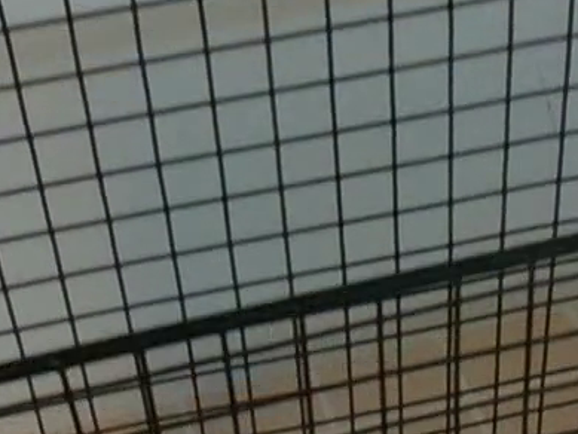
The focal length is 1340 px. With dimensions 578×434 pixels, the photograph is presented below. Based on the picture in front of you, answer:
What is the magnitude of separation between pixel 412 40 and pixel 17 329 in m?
0.149

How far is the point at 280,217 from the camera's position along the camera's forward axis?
16.39 inches

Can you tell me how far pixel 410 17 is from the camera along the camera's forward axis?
1.210ft

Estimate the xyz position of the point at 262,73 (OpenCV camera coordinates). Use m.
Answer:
(-0.008, -0.041, 0.387)

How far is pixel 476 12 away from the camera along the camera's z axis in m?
0.395

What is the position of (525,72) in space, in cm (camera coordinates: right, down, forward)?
(7.1, -4.4, 41.0)

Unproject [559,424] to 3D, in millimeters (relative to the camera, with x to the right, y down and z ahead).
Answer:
(94, 73, 471)

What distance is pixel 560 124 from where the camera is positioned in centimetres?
42.0

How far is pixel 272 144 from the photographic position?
401 mm

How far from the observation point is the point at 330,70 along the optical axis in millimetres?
362

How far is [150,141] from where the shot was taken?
15.36 inches

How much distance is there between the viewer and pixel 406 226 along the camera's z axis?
1.418 ft

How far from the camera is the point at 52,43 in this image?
367mm

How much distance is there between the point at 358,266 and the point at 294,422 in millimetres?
64

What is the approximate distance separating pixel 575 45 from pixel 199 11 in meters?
0.129

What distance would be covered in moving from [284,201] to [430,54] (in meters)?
0.063
